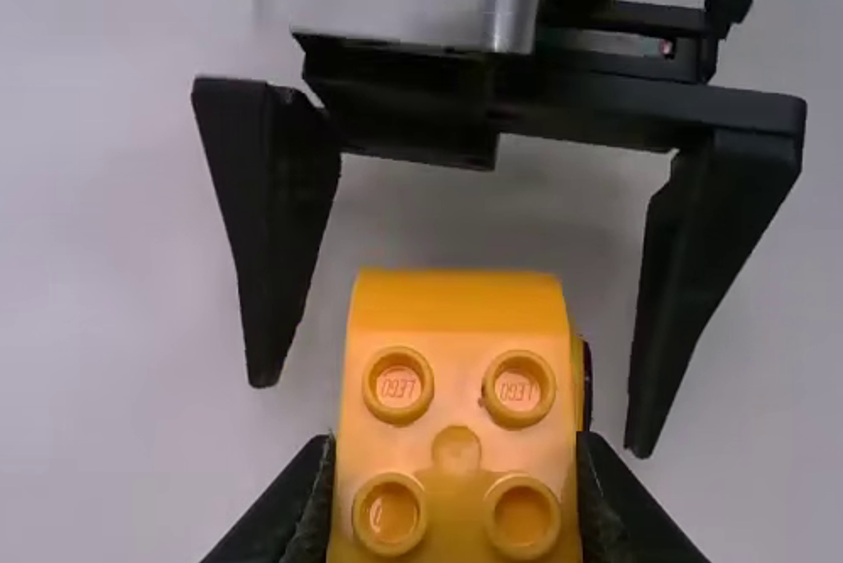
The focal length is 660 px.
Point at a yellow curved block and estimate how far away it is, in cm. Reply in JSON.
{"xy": [455, 540], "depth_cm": 8.1}
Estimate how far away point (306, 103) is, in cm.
17.2
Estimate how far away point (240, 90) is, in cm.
15.1
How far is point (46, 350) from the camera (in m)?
0.217
